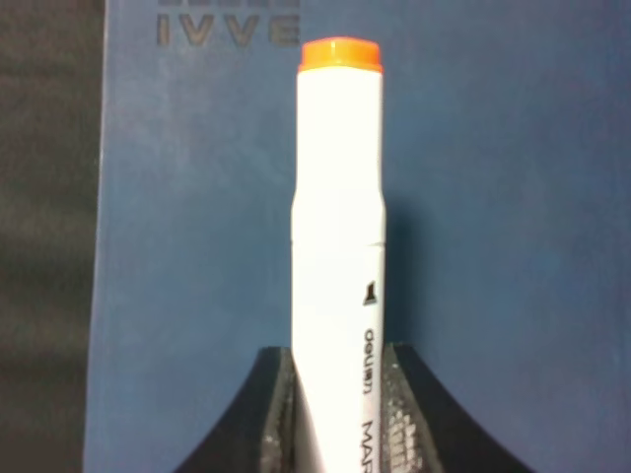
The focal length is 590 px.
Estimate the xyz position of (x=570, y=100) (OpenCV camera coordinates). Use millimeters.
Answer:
(71, -38, 165)

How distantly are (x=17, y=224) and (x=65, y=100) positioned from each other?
0.04 m

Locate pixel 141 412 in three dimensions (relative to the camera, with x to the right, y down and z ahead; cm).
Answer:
(-4.3, 4.4, 15.1)

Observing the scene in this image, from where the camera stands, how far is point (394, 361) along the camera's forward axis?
0.350ft

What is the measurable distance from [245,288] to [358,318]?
5.8 cm

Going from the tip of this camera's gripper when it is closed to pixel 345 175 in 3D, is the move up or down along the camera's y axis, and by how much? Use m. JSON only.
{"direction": "up", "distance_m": 0.042}

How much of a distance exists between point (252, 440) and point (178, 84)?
0.368 ft

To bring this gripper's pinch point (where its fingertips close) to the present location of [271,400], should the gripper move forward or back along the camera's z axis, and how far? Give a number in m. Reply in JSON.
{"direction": "back", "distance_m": 0.027}

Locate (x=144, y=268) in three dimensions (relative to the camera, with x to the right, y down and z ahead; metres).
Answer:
(-0.044, 0.007, 0.156)

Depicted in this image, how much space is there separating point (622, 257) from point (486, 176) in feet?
0.14

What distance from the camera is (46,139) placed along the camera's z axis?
18.8cm

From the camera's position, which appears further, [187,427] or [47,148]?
[47,148]

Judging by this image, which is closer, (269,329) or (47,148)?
(269,329)

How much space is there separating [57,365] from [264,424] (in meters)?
0.11

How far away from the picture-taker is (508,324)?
0.16m

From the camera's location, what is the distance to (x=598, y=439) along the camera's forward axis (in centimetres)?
15.4

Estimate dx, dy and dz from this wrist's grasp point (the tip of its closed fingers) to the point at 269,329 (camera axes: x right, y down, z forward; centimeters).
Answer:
(-1.6, -0.7, 3.5)

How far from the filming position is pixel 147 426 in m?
0.15

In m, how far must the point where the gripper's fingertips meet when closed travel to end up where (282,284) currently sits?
0.04

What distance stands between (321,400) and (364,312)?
17 mm

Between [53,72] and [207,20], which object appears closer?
[207,20]

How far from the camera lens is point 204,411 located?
0.498 ft

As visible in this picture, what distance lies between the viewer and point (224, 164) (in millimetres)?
160

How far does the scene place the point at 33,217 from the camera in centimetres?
18.4

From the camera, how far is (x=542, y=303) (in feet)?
0.52
